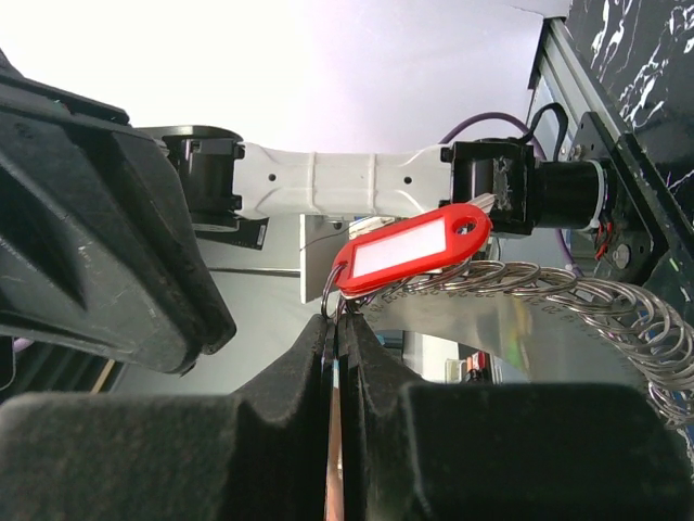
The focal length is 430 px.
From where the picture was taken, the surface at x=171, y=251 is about 12.4 centimetres away.
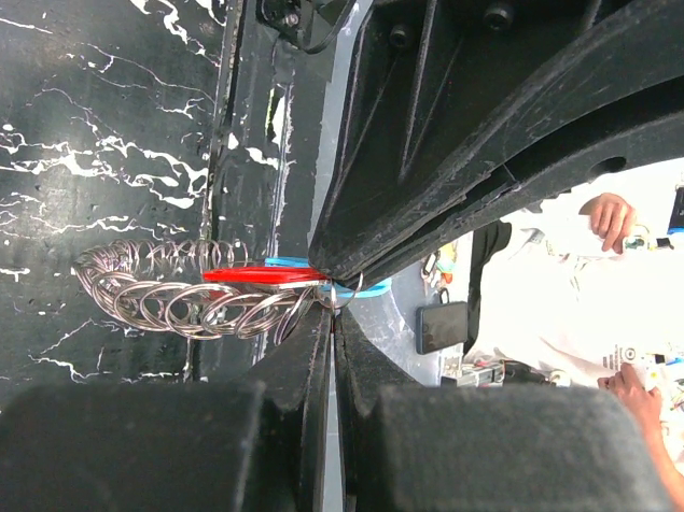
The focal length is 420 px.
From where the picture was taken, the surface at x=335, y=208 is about 12.2 centimetres away.
